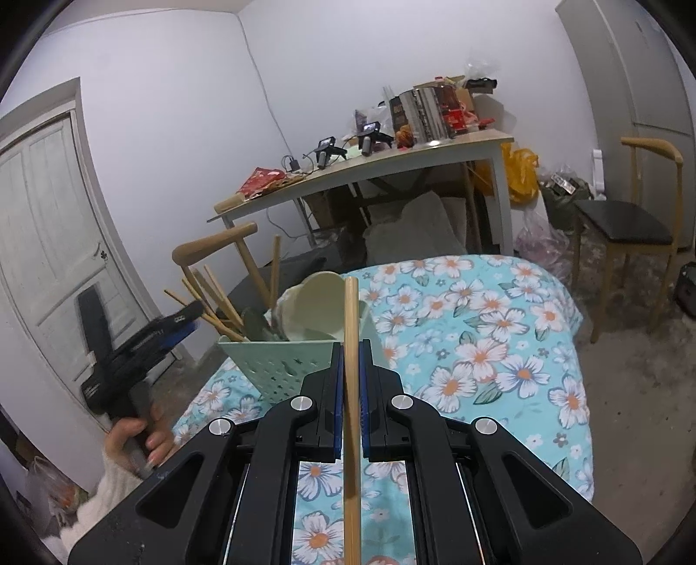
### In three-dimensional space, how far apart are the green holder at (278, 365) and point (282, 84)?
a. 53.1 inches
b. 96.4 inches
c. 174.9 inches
b. 96.4 inches

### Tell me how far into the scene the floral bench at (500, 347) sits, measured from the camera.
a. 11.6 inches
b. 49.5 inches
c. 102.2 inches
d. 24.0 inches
a. 11.6 inches

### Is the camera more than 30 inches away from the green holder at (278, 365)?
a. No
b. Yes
a. No

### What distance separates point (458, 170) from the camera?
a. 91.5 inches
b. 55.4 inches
b. 55.4 inches

